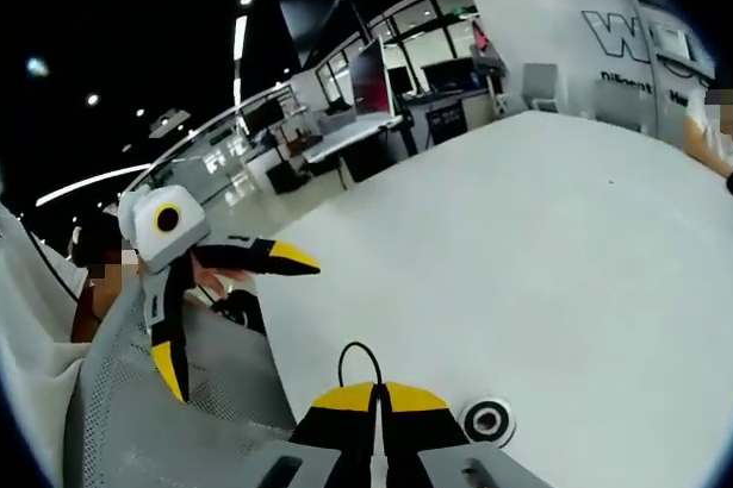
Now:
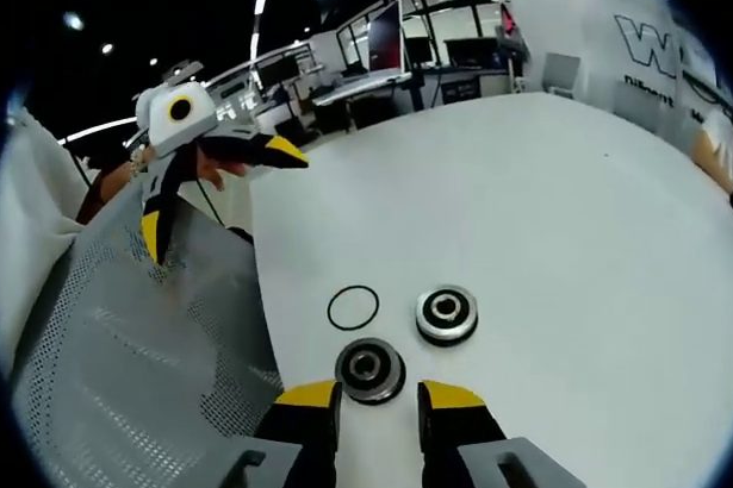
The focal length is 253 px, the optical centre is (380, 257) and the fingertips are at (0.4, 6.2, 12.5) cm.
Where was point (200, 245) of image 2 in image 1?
[215, 348]
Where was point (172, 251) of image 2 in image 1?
[192, 374]
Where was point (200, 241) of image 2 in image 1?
[214, 342]
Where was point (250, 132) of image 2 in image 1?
[248, 239]
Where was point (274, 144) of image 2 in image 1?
[279, 252]
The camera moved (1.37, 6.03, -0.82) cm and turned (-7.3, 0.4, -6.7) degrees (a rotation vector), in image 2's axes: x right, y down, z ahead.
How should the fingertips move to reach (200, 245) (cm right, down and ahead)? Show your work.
In image 1: (215, 348)
Lens distortion: too large to triangulate
Estimated depth ≈ 23.0 cm
Right of the camera ≈ -20.0 cm
Down from the camera ≈ -1.3 cm
Offset = (right, down, depth) − fingertips = (-20.0, -1.3, 23.0) − (0.4, 6.2, 12.5) = (-20.4, -7.5, 10.5) cm
Between the fingers? no
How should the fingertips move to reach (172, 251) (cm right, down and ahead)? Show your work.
In image 1: (192, 374)
Lens distortion: too large to triangulate
Estimated depth ≈ 18.5 cm
Right of the camera ≈ -20.4 cm
Down from the camera ≈ -0.6 cm
Offset = (right, down, depth) − fingertips = (-20.4, -0.6, 18.5) − (0.4, 6.2, 12.5) = (-20.8, -6.8, 6.0) cm
Between the fingers? no
